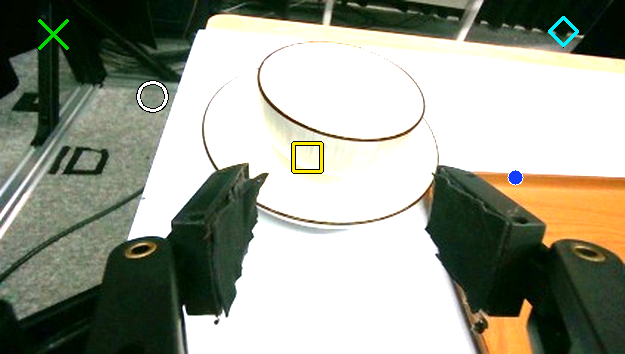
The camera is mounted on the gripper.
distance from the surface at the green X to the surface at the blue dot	54.0 inches
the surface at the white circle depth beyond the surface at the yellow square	42.1 inches
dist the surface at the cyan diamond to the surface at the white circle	102.9 inches
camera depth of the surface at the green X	41.3 inches
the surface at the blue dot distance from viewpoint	10.8 inches
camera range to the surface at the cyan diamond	85.5 inches
